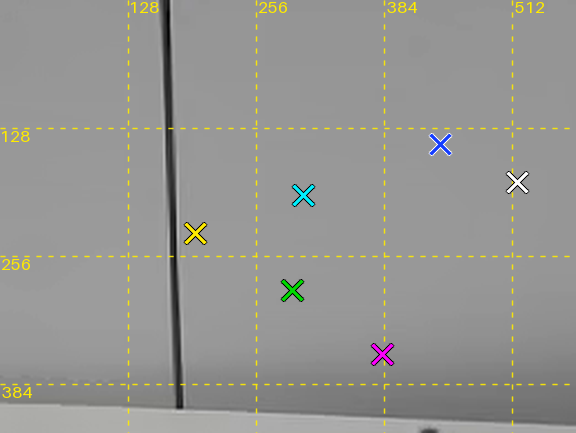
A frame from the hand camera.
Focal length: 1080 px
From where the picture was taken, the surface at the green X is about 56 cm away.
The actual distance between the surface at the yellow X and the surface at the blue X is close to 12 cm.
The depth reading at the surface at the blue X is 52 cm.
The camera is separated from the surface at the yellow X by 54 cm.
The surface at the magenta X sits 57 cm from the camera.
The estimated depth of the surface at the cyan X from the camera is 53 cm.
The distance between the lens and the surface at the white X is 53 cm.
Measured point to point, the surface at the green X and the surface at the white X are 12 cm apart.
